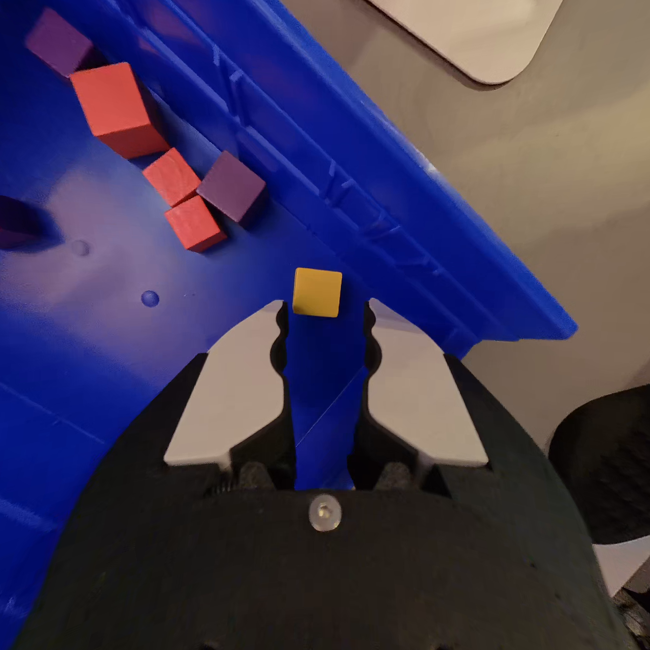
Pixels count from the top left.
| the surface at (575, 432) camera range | 21.1cm |
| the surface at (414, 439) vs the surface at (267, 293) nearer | the surface at (414, 439) |
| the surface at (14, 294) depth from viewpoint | 15.1cm |
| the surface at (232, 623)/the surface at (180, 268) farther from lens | the surface at (180, 268) |
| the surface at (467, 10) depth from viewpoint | 15.7cm |
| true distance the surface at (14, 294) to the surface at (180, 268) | 8.9cm |
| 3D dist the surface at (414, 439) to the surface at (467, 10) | 23.5cm |
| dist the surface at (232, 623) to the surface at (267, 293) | 14.7cm |
